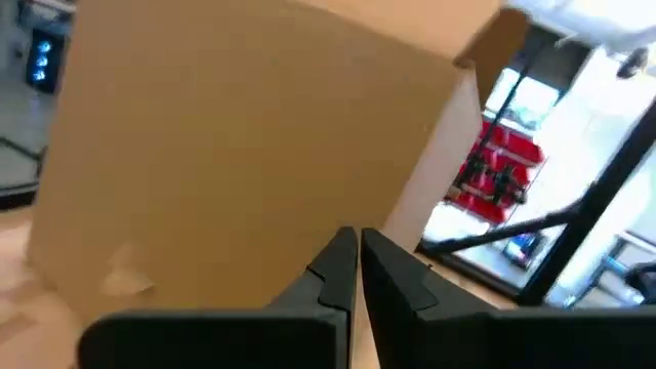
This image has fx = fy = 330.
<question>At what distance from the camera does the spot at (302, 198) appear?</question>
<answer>About 155 mm</answer>
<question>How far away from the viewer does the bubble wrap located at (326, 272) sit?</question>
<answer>The camera can't see the bubble wrap from here.</answer>
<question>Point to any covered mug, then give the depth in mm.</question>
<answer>I don't see any covered mug in this image.</answer>
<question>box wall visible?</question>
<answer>Yes</answer>
